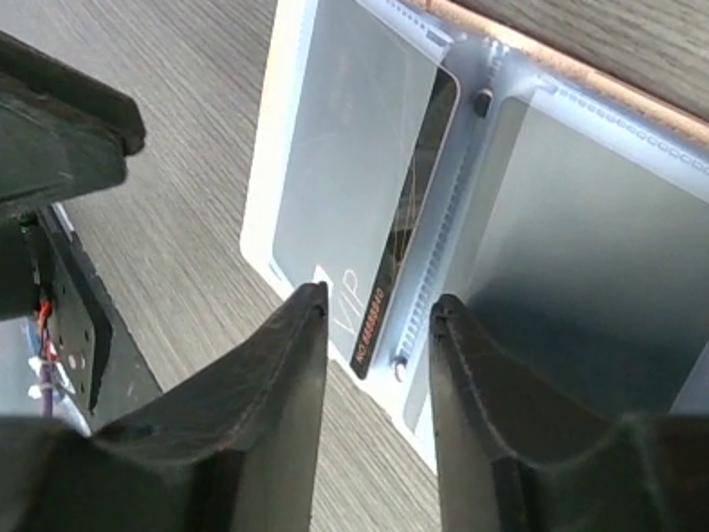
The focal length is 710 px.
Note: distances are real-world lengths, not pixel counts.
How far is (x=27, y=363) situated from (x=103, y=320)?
7.81 inches

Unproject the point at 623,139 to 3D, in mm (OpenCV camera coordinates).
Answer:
(44, -21, 113)

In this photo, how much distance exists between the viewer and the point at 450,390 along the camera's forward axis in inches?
3.84

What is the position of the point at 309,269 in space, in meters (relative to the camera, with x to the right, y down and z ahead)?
(-0.012, 0.001, 0.194)

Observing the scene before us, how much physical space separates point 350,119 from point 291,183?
0.04 m

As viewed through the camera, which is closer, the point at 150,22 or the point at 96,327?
the point at 150,22

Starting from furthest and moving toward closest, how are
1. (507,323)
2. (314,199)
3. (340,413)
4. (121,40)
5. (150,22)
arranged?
(121,40) > (150,22) > (340,413) > (314,199) > (507,323)

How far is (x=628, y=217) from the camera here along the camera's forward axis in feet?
0.37

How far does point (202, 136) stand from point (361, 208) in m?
0.11

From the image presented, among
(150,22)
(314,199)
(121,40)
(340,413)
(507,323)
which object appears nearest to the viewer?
(507,323)

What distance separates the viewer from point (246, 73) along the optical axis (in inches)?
8.88

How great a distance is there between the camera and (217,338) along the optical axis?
0.903 feet

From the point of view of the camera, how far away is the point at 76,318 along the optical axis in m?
0.40

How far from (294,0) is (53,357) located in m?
0.34

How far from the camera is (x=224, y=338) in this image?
27.1 cm

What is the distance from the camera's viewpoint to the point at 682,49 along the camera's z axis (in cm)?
11.0

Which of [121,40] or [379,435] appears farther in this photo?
[121,40]

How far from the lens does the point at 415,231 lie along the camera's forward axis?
0.502 feet

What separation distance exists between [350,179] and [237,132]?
0.08 m

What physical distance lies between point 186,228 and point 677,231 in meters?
0.21

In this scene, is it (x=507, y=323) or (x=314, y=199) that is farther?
(x=314, y=199)

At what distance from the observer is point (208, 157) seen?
25.7 cm

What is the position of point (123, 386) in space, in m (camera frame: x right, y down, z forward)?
(-0.120, 0.062, 0.378)
